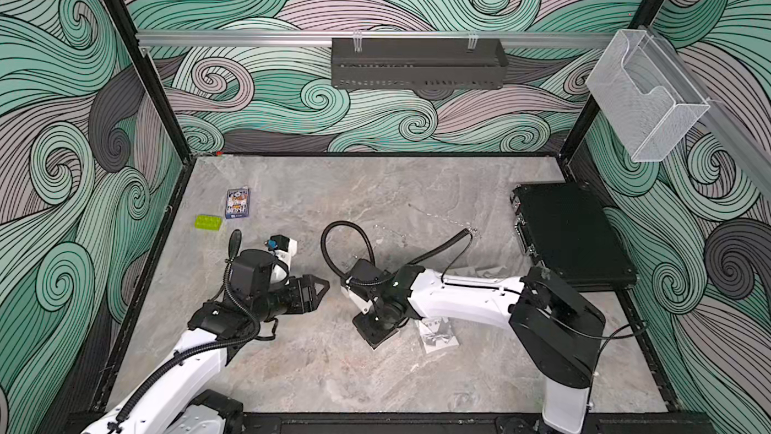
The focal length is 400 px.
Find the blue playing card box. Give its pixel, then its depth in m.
(238, 200), 1.104 m
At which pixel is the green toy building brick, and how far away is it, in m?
(211, 223), 1.055 m
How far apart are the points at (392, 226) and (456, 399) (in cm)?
43.4
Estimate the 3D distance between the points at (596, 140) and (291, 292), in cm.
94.9
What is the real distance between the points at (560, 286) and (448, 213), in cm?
59.2
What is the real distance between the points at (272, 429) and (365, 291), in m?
0.33
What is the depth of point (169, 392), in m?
0.48
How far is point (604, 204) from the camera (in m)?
1.10
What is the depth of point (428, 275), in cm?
63.2
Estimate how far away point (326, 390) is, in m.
0.81
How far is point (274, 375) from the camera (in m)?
0.82
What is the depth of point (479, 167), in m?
1.20
